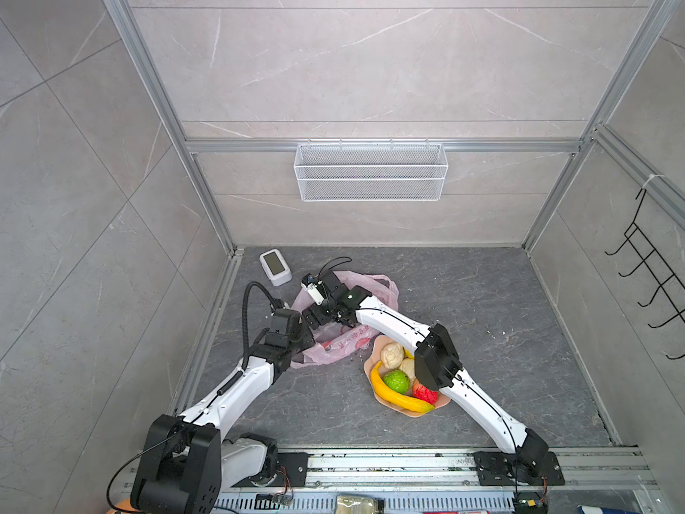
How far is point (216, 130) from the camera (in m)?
0.918
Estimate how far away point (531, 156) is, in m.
0.989
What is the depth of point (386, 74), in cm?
80.1
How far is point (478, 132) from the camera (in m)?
0.924
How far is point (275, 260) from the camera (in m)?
1.123
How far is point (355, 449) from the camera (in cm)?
80.0
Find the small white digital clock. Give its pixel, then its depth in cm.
(276, 268), 110.4 cm
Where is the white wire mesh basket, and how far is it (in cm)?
(320, 176), 90.1 cm
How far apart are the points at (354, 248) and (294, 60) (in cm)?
63.8
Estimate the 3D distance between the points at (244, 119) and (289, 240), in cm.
47.5
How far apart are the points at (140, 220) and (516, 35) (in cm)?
102.2
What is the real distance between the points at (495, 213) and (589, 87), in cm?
43.7
